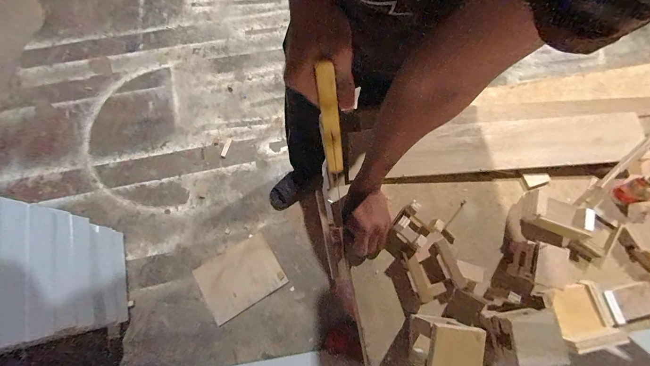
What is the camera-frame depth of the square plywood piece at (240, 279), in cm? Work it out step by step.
Opposite edges: (204, 301), (275, 256)
True size parallel to the image plane ≈ 36.8 cm
Size in pixels = √((275 - 204)² + (301 - 256)²) = 84 px
Focal length ≈ 280 px
Depth = focal length · true size / size in pixels = 280 · 36.8 / 84 = 122.7 cm
